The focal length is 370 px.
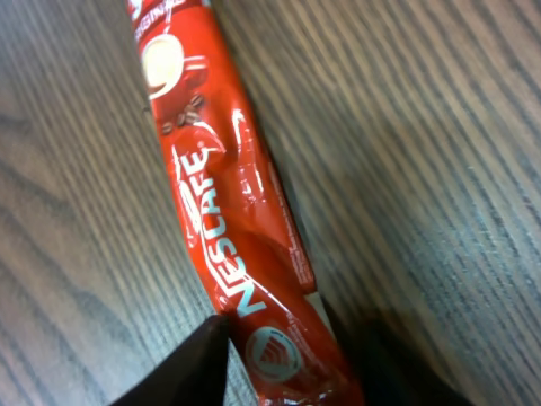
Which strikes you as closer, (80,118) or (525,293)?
(525,293)

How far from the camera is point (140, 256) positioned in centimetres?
11.6

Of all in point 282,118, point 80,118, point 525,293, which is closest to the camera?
point 525,293

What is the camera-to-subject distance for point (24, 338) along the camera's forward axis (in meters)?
0.127

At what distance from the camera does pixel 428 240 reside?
3.60 inches

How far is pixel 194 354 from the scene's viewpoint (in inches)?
2.86

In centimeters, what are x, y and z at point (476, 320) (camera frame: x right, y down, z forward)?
(5.1, 2.9, 8.7)

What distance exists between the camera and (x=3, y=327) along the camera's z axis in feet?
0.426

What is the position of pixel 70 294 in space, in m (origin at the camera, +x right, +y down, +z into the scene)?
(-0.064, 0.030, 0.123)

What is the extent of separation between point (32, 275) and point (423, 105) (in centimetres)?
13.4

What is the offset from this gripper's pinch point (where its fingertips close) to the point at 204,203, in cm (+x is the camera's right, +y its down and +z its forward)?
(-2.4, -3.4, 0.2)

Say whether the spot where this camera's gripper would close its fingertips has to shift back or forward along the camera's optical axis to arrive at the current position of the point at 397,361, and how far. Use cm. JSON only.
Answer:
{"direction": "back", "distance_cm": 2.8}

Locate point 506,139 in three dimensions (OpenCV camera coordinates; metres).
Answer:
(0.059, -0.016, 0.087)

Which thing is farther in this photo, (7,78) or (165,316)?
(7,78)

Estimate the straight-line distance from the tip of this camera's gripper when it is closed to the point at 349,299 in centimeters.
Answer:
1.7

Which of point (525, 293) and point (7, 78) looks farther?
point (7, 78)

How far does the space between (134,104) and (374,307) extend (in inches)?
3.75

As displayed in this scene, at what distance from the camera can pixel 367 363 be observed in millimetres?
86

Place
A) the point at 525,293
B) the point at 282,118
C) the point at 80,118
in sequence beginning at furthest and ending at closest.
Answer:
the point at 80,118 → the point at 282,118 → the point at 525,293

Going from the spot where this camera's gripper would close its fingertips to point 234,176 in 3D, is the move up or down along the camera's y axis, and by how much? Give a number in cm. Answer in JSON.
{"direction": "up", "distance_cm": 4.1}

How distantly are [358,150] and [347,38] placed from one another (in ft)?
0.104

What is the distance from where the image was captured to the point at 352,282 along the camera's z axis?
9.7cm

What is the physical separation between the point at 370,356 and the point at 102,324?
3.30 inches

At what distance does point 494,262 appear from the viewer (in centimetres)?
8.6

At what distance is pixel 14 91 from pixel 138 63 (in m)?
0.050

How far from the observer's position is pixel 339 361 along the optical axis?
89mm

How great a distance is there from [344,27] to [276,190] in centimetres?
4.9
